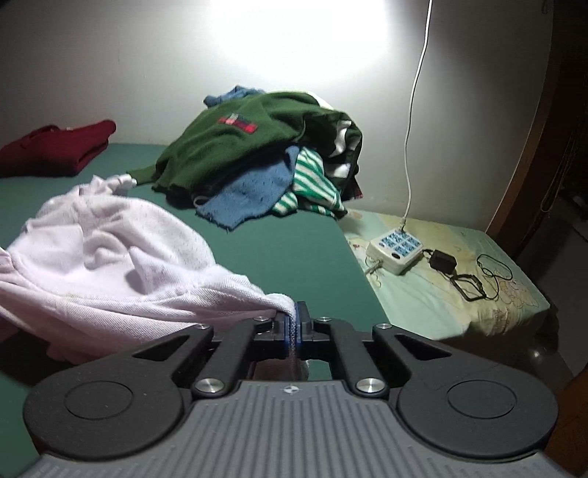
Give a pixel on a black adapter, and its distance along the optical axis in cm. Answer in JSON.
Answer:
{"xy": [443, 262], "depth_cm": 62.8}

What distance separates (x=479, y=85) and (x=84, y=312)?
1067 millimetres

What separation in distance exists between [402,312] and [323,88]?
0.552 meters

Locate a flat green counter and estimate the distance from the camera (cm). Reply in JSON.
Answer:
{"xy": [323, 250], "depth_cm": 36.5}

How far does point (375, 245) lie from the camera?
59.6 cm

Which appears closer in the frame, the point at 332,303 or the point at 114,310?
the point at 114,310

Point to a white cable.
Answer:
[411, 104]

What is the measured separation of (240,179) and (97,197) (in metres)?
0.212

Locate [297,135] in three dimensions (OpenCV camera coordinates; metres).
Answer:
(0.009, -0.178, 0.451)

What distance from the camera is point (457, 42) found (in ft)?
1.832

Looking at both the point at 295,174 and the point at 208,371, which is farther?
the point at 295,174

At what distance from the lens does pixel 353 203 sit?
0.816 m

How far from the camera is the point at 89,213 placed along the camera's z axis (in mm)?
238

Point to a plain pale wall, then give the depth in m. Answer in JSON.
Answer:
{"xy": [110, 66], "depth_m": 0.458}

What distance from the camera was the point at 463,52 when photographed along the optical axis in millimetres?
577

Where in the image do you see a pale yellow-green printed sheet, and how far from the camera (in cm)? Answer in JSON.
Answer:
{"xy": [455, 295], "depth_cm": 55.3}

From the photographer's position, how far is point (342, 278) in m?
0.322

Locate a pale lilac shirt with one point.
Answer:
(110,257)

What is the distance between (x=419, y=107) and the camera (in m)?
0.680

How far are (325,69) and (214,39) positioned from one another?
282mm

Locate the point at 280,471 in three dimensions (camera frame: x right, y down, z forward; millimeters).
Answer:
(-2, 38, 32)

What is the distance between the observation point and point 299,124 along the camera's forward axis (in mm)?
449

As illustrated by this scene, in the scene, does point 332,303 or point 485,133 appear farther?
point 485,133
